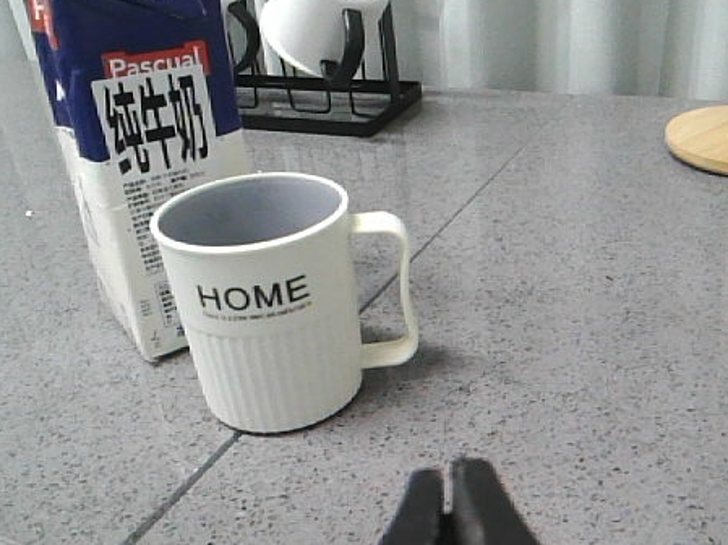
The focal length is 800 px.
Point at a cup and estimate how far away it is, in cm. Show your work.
Position in the image: (310, 359)
Edge pixels: (260, 173), (336, 411)
Size in the image = sqrt((336 - 260)**2 + (411 - 173)**2) = 250 px
Physical size ~ 11.6 cm
Distance = focal length * physical size / size in the image = 800 * 11.6 / 250 = 37.1 cm
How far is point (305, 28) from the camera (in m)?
0.65
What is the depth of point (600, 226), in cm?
52.7
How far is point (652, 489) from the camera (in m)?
0.32
